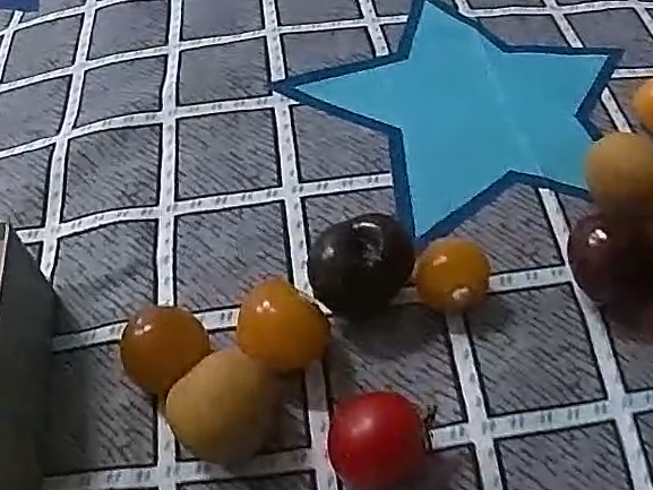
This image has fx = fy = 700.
Prompt: Is the red cherry tomato near (377,432) more than 0.9 centimetres wide, edge to edge?
Response: Yes

